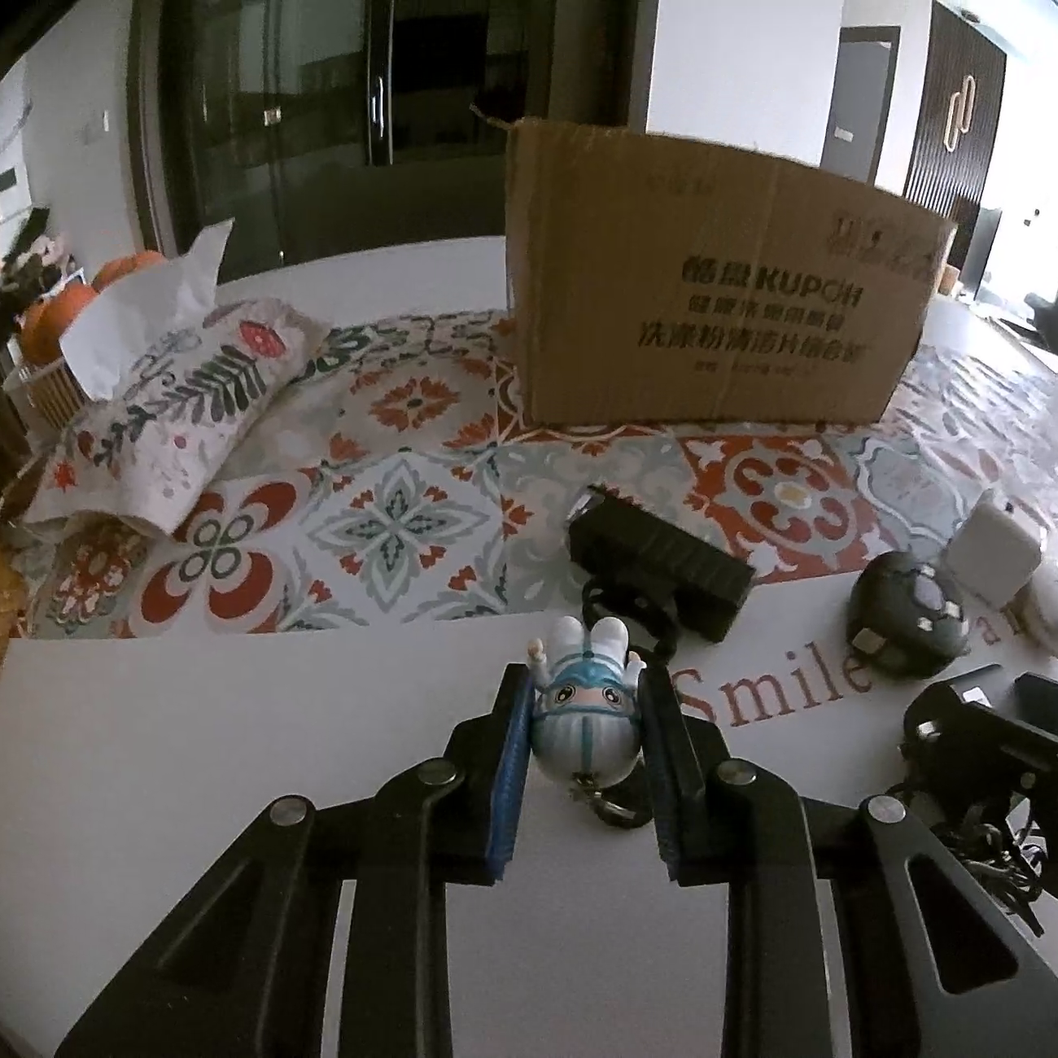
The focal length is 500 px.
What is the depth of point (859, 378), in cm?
25.0
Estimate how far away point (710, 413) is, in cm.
25.8
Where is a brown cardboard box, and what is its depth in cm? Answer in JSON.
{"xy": [683, 277], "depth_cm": 19.3}
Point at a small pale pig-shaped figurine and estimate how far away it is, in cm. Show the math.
Position in the image: (583, 714)
Endpoints: (535, 704), (636, 704)
Size in the image = 636 - 535 = 101 px
Actual size ≈ 2.2 cm
Depth = focal length × actual size / size in the image = 500 × 2.2 / 101 = 10.9 cm
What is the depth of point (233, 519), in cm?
19.9
